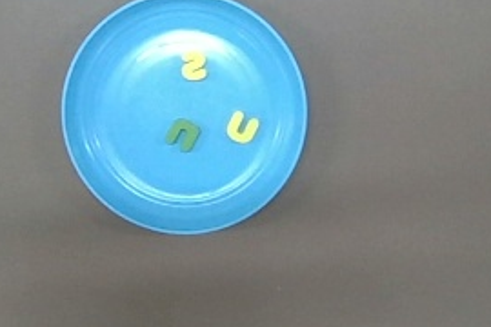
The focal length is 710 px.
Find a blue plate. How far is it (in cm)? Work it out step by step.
Position in the image: (184, 106)
Edges: (62, 112), (306, 112)
Span in the image = 306 - 62 = 244 px
Actual span ~ 19.7 cm
Depth = focal length * actual span / span in the image = 710 * 19.7 / 244 = 57.3 cm
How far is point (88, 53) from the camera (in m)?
0.566
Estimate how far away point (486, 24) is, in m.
0.595
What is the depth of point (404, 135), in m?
0.602
